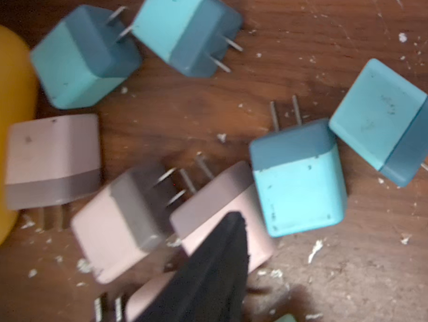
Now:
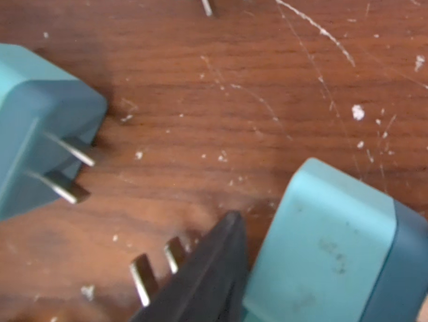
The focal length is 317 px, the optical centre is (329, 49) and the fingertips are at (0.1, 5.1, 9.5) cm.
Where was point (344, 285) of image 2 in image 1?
[393, 120]
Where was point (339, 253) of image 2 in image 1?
[392, 104]
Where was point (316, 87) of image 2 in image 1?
[376, 19]
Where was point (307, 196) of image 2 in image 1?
[376, 70]
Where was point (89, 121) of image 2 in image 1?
[233, 28]
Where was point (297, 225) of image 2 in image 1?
[369, 85]
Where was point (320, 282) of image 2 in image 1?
[379, 117]
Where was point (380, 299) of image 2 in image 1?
[412, 132]
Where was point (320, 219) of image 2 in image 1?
[383, 84]
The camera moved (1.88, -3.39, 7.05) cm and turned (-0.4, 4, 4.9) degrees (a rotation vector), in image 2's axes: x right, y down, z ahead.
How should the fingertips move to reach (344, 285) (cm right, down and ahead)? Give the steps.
Match in image 1: (393, 120)
Lens distortion: small
With the camera's turn undone = (393, 120) rotated by (0.4, -4, -4.9) degrees = (376, 112)
Parallax in y = 112 - 285 = -173 px
Pixels from centre = 112 - 49 = 63 px
Depth = (focal length * move down - pixels from centre * move ahead) / parallax = (317 * (-3.39) - 63 * 7.05) / (-173) = (-1074.63 - 444.15) / (-173) = -1518.78 / (-173) = 8.8 cm
Right of the camera ≈ 0.4 cm
Down from the camera ≈ 6.1 cm
Offset = (right, down, depth) - fingertips = (0.4, 6.1, 8.8) - (0.1, 5.1, 9.5) = (0.3, 1.0, -0.7) cm
Between the fingers? yes
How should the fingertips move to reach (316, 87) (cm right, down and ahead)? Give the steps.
Match in image 1: (376, 19)
Lens distortion: small, but non-square pixels can throw off triangulation
Depth by eye ≈ 12.4 cm
Right of the camera = (x - centre x) * depth / focal length = (316 - 329) * 12.4 / 317 = -0.5 cm
Down from the camera = (y - centre y) * depth / focal length = (87 - 49) * 12.4 / 317 = 1.5 cm
Offset = (right, down, depth) - fingertips = (-0.5, 1.5, 12.4) - (0.1, 5.1, 9.5) = (-0.6, -3.6, 2.9) cm
Between the fingers? no
